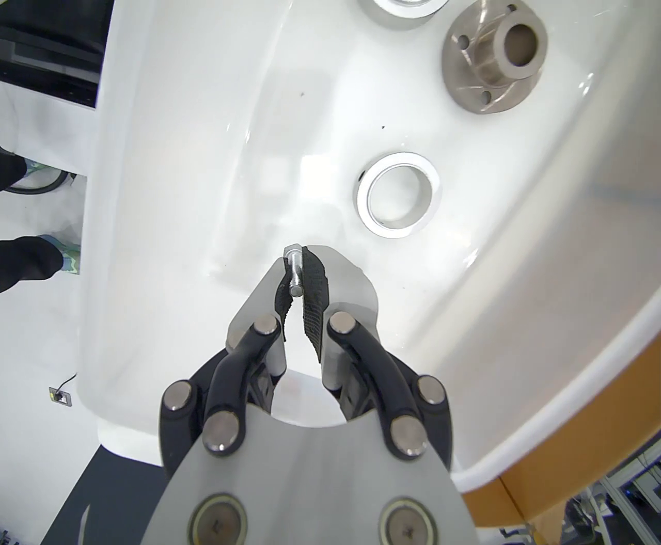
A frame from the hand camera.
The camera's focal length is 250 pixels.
the dull metal flanged hub at 496,54 depth from viewpoint: 10 cm
measured depth of the shallow white tray at 206,155: 14 cm
depth order the small bolt at 295,273 vs the spot at 303,202 - farther: the spot at 303,202
the shallow white tray at 206,155 → the small bolt at 295,273 length: 9 cm
more distant: the spot at 96,77 or the spot at 92,441: the spot at 92,441
camera proximity the spot at 95,480 vs the spot at 47,317: the spot at 95,480
range to the spot at 122,495: 56 cm
the spot at 67,204 camera range: 84 cm
